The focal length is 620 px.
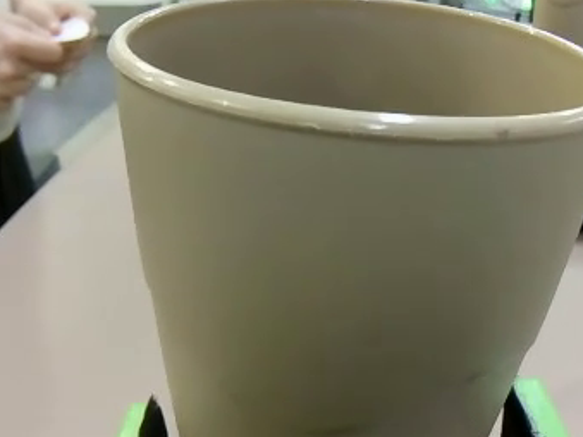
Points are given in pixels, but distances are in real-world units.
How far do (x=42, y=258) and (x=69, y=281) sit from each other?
0.089 ft

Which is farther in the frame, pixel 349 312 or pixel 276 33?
pixel 276 33

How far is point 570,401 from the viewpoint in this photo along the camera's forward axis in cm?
24.4

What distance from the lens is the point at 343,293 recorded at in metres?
0.07

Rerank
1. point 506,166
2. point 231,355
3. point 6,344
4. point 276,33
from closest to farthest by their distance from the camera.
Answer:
point 506,166 → point 231,355 → point 276,33 → point 6,344

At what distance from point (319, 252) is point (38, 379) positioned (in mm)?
213

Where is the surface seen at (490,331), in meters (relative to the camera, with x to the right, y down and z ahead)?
(0.026, 0.015, 0.079)

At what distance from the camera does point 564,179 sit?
0.07 metres

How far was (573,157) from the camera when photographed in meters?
0.07

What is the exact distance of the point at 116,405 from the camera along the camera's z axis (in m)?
0.23

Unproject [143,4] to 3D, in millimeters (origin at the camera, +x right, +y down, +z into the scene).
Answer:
(-277, -398, 1104)

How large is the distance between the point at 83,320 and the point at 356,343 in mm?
227

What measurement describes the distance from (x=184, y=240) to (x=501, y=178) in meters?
0.04

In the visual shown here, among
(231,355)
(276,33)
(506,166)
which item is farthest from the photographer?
(276,33)

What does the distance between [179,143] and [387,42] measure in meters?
0.06

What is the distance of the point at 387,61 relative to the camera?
0.12 metres

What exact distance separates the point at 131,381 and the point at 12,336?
65 mm

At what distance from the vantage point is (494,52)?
0.347 ft

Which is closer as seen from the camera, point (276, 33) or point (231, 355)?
point (231, 355)

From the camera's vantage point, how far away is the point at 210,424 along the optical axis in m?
0.10

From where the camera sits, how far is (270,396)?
0.291 ft

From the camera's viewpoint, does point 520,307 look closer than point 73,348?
Yes

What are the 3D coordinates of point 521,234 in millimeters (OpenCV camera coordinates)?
(26, 2, 69)
